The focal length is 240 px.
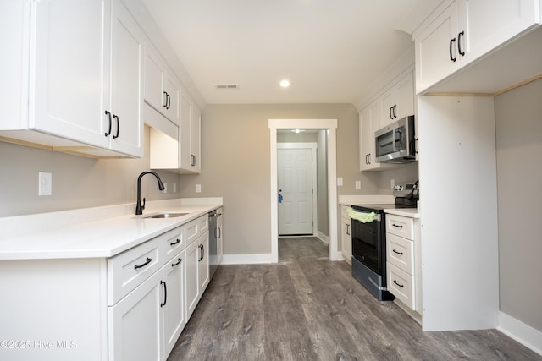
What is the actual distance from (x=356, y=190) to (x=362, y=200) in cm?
17

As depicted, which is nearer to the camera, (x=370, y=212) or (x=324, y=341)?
(x=324, y=341)

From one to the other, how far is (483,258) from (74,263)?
255 centimetres

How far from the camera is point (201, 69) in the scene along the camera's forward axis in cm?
256

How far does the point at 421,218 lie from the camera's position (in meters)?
1.83

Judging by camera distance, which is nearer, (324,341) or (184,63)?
(324,341)

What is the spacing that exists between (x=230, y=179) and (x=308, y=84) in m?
1.68

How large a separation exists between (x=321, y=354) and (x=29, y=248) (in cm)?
166

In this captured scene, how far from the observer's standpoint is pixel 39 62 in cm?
88

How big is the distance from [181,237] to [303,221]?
4.04m

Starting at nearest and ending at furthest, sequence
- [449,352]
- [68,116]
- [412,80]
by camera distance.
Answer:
[68,116] < [449,352] < [412,80]

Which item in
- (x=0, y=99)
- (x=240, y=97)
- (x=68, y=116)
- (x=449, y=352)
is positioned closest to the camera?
(x=0, y=99)

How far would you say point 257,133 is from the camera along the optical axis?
3572 mm

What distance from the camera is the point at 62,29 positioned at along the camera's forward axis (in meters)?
0.99

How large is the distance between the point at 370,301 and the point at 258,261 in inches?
64.8

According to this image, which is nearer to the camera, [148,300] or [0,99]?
[0,99]

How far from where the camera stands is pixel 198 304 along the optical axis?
224 centimetres

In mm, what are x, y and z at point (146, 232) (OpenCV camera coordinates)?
(-641, 265, 1229)

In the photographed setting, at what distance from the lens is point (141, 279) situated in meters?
1.13

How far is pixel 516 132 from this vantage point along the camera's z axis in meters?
1.72

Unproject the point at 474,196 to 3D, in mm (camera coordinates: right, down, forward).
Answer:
(1560, 123, 1833)

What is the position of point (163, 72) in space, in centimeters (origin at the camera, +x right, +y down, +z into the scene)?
(-94, -95, 209)

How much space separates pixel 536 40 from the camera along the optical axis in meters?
1.16
